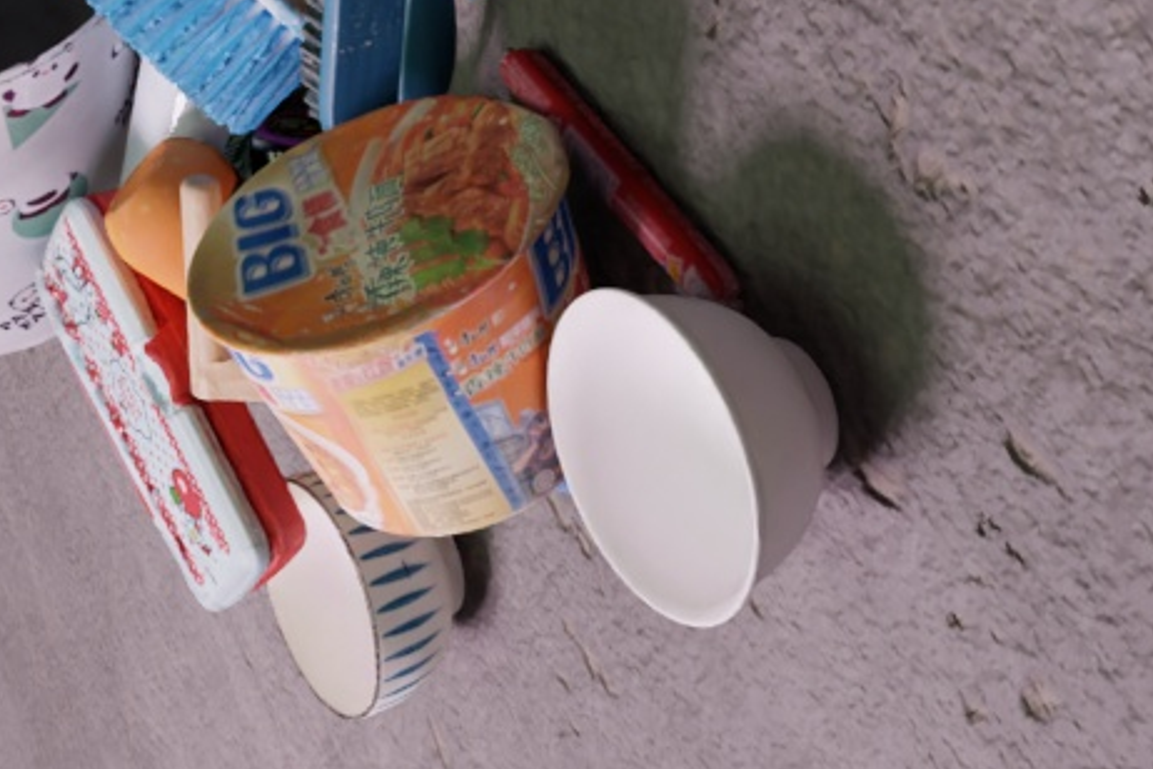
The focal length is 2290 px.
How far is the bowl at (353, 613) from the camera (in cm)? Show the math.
Edges: (267, 580), (442, 650)
True size ≈ 8.8 cm
Apparent size = √((442 - 267)² + (650 - 580)²) = 188 px
Distance = focal length × true size / apparent size = 2290 × 8.8 / 188 = 107.2 cm
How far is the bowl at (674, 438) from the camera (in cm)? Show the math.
Edges: (691, 297), (691, 628)
True size ≈ 11.3 cm
Apparent size = 628 - 297 = 331 px
Distance = focal length × true size / apparent size = 2290 × 11.3 / 331 = 78.2 cm
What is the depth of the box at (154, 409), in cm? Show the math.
Edges: (64, 207), (265, 582)
True size ≈ 20.1 cm
Apparent size = √((265 - 64)² + (582 - 207)²) = 425 px
Distance = focal length × true size / apparent size = 2290 × 20.1 / 425 = 108.3 cm
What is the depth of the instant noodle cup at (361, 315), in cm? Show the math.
Edges: (402, 102), (402, 536)
True size ≈ 16.5 cm
Apparent size = 536 - 102 = 434 px
Distance = focal length × true size / apparent size = 2290 × 16.5 / 434 = 87.1 cm
